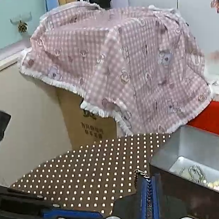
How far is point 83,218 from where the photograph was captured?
0.603 feet

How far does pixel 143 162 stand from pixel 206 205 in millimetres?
144

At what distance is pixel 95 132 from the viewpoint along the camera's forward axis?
3.777 ft

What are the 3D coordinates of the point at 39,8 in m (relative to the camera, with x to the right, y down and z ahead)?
(-0.389, -0.532, 1.046)

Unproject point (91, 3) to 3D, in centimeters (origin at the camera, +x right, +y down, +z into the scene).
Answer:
(-13.1, -65.6, 125.6)

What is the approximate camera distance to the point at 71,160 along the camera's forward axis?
14.96 inches

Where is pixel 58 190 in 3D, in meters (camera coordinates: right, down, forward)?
(-0.084, 0.124, 0.323)

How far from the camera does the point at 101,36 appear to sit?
81.2cm

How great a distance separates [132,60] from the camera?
2.900ft

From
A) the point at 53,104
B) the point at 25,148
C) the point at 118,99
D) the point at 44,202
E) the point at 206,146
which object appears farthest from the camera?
the point at 53,104

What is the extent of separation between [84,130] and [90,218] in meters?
1.02

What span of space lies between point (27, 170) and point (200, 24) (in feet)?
4.41

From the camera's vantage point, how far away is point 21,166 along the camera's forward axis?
3.337ft

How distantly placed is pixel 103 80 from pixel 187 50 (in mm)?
595

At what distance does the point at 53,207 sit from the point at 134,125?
72.2 cm

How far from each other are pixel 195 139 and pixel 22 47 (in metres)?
0.99

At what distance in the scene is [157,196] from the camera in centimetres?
9.5

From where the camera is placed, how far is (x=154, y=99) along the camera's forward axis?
108.5cm

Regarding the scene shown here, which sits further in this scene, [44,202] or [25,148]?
[25,148]

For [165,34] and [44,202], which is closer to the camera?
[44,202]

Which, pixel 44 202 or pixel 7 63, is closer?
pixel 44 202

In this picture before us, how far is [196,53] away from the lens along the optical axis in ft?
3.77

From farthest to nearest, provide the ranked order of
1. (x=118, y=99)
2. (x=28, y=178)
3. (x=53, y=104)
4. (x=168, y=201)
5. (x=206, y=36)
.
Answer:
(x=206, y=36) → (x=53, y=104) → (x=118, y=99) → (x=28, y=178) → (x=168, y=201)
